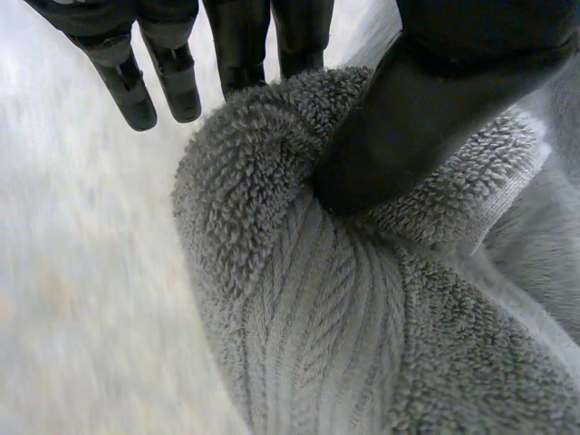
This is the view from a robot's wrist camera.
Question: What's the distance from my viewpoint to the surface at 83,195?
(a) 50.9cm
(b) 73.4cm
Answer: (a)

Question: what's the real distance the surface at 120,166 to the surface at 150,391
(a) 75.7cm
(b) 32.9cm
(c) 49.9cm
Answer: (b)

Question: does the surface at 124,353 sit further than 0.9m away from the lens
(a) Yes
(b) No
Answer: (b)

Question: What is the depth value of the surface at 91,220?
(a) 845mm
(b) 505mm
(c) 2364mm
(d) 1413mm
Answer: (b)

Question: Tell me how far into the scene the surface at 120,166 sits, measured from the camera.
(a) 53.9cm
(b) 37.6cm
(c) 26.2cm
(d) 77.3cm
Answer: (a)

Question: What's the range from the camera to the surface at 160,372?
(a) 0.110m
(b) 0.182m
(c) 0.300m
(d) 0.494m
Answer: (d)

